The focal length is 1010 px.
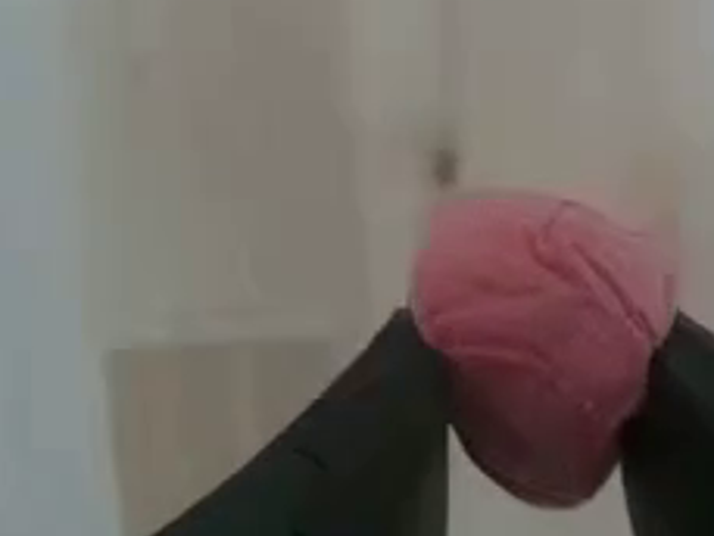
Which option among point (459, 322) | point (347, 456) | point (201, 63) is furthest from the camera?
point (201, 63)

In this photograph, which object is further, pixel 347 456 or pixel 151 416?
pixel 151 416

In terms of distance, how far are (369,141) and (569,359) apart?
6.5 cm

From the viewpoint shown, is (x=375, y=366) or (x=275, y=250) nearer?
(x=375, y=366)

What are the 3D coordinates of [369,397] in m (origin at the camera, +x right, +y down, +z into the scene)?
(0.001, 0.010, 0.082)

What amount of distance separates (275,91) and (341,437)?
8.4 centimetres

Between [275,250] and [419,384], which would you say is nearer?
[419,384]

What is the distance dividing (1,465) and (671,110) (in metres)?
0.12

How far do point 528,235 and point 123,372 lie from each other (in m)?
0.09

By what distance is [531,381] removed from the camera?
9.3 centimetres

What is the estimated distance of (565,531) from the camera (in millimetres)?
154

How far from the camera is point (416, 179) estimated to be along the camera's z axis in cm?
14.8

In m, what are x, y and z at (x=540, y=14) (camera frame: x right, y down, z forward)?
(0.026, -0.036, 0.140)

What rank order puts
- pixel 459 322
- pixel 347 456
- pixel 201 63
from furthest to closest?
pixel 201 63, pixel 459 322, pixel 347 456

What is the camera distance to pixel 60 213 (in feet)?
0.52

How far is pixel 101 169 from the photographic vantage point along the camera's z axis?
15.7 cm

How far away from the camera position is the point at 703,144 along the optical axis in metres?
0.14

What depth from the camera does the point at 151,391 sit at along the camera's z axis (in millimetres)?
162

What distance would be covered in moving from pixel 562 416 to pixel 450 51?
0.07 m

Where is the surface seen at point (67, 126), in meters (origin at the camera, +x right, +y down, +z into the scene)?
(-0.044, -0.022, 0.156)

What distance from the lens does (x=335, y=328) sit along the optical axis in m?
0.15

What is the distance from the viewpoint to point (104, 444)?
16.5 cm

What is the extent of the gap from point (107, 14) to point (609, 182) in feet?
0.26
